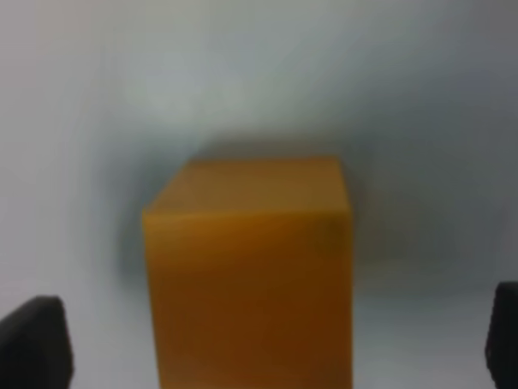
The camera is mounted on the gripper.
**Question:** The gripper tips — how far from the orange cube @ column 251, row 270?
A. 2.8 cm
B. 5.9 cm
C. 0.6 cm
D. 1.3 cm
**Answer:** A

